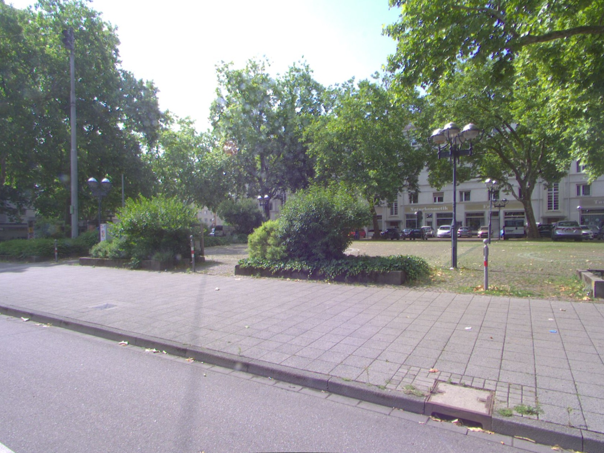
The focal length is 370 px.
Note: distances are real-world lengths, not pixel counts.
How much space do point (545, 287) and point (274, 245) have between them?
20.9 feet

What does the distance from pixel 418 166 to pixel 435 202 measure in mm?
18151

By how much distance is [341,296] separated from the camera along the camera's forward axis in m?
7.36

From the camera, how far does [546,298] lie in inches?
270

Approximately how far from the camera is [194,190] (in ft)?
185

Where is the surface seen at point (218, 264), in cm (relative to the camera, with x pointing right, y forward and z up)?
(-302, 1319, -131)

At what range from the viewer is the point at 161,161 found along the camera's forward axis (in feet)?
163

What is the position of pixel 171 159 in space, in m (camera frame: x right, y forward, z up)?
(-18.34, 51.86, 8.98)

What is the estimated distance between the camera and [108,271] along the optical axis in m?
12.2

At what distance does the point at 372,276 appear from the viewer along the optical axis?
8619 mm

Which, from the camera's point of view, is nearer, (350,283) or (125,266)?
(350,283)

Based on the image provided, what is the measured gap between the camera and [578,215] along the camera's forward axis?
49.5m

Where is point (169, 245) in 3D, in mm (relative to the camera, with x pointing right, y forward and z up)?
(-4753, 13161, -639)

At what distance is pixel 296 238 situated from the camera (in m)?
9.84

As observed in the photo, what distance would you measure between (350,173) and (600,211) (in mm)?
35099

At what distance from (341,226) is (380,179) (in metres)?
25.5

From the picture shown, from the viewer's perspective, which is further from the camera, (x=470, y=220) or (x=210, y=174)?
(x=470, y=220)

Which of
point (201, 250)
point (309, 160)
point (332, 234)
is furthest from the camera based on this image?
point (309, 160)

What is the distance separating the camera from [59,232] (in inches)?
722

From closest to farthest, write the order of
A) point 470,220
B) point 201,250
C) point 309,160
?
point 201,250
point 309,160
point 470,220

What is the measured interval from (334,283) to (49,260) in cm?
1463

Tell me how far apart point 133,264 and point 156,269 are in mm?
1184

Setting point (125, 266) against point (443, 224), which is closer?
point (125, 266)
